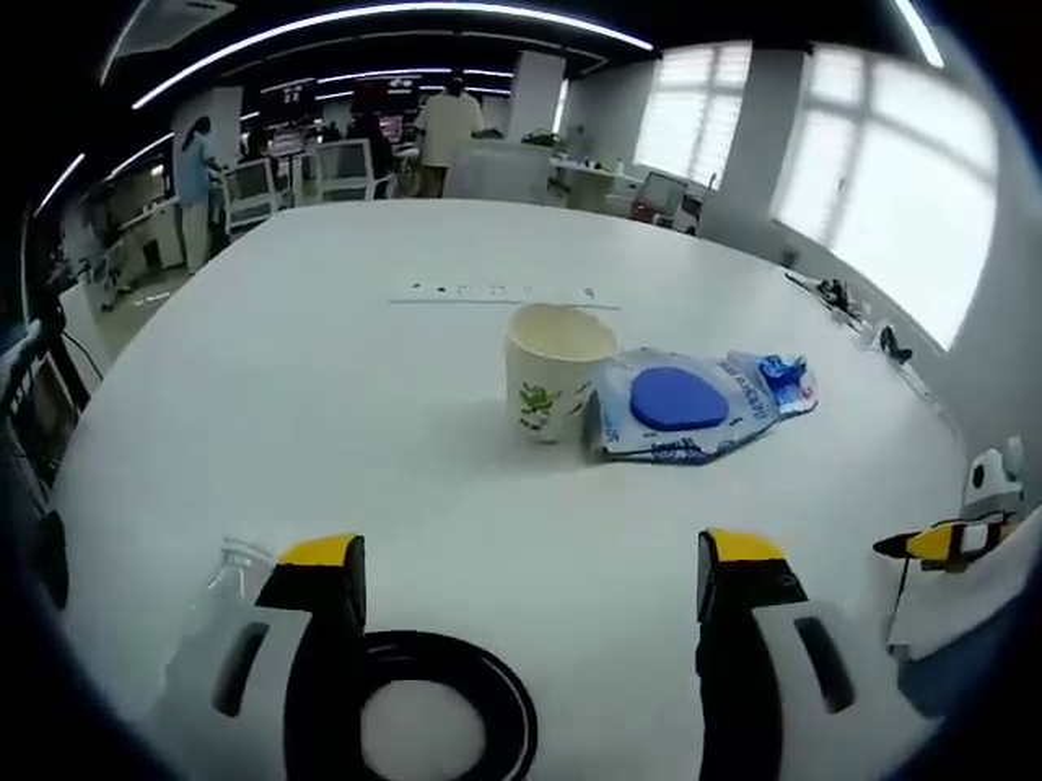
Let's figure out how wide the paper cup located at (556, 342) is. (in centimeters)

6 cm

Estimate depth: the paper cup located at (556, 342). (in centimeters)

24 cm

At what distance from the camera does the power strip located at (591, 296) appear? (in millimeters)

447 mm

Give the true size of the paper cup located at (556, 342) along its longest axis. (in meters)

0.09 m

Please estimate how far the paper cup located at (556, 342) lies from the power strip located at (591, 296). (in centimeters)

24 cm

